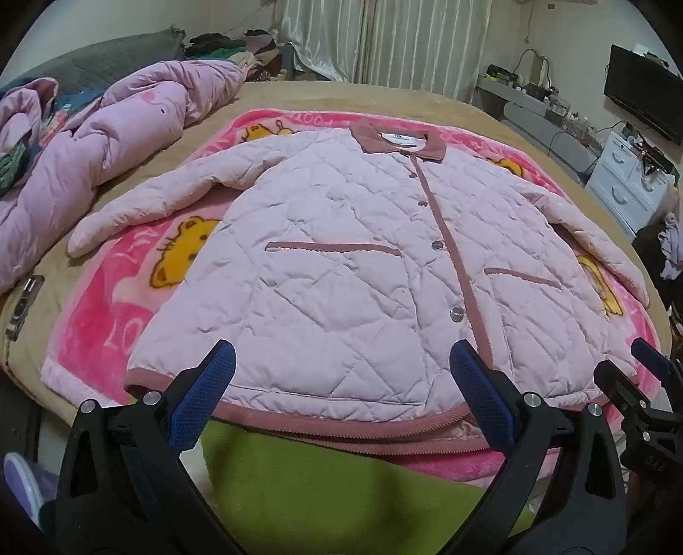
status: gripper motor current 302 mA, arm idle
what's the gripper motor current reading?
it's reading 302 mA.
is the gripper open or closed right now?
it's open, with a wide gap between its fingers.
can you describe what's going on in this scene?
a pale pink quilted jacket with darker pinkish-brown trim is spread out on a bed, on top of a bright pink blanket with yellow cartoon animals. a puffy lilac quilt is bunched up on the left, with a pile of clothes and a pale curtain at the back. on the right there's a white drawer unit and a dark screen on the wall, and black gripper fingers with blue pads show at the bottom.
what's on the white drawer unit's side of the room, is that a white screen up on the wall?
there is a screen on the wall there, but it's black, not white.
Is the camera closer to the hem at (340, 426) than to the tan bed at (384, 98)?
yes
